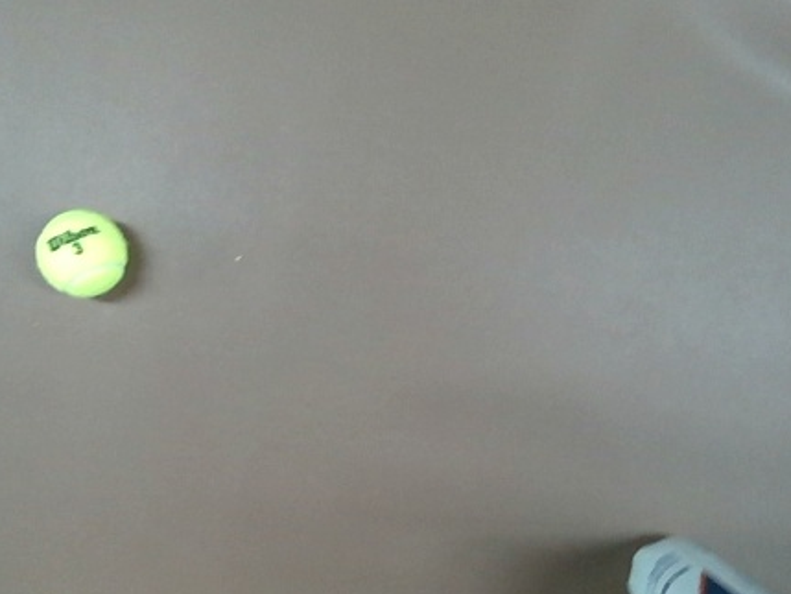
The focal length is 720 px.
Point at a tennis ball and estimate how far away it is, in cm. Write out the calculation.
Location: (80, 248)
Endpoints: (36, 242), (126, 264)
Span in pixels = sqrt((126 - 36)**2 + (264 - 242)**2) = 93 px
True span ~ 7.0 cm
Depth = focal length * true span / span in pixels = 720 * 7.0 / 93 = 54.2 cm
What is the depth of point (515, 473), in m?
0.625
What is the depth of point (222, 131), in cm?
59.0
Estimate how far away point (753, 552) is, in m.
0.635
